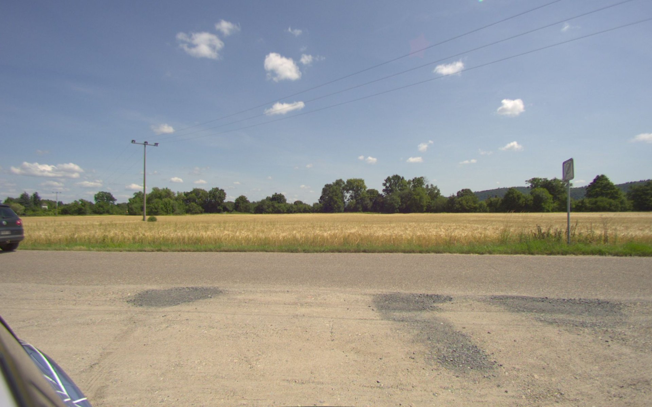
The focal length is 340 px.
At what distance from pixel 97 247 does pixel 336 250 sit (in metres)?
8.77

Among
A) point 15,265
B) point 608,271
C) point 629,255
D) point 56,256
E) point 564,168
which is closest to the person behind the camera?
point 608,271

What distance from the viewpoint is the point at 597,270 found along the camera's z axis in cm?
716

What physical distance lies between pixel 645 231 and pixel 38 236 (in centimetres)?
2053

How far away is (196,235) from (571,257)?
12327 mm

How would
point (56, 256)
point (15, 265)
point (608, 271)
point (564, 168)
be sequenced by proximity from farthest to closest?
1. point (564, 168)
2. point (56, 256)
3. point (15, 265)
4. point (608, 271)

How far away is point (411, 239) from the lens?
12.4 m

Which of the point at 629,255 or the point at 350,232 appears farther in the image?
the point at 350,232

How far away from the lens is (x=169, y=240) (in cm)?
1342

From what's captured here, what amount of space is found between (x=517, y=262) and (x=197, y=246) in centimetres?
985

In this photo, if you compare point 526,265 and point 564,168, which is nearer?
point 526,265

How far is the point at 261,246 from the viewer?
12029mm

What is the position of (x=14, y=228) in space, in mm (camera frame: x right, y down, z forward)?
(-9603, 789, 10631)

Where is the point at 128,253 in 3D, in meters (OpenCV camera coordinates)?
(-6.16, 1.61, 10.87)

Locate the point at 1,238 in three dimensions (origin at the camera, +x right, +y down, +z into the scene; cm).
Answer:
(-965, 107, 1022)

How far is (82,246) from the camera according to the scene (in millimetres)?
12613

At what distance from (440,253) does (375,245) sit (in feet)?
6.79

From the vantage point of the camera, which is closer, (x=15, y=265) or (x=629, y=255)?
(x=15, y=265)

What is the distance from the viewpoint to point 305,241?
41.6ft

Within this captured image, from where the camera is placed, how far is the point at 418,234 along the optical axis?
41.6 feet

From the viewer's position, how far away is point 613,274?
681 centimetres

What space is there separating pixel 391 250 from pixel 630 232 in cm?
880

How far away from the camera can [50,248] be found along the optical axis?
1272 centimetres
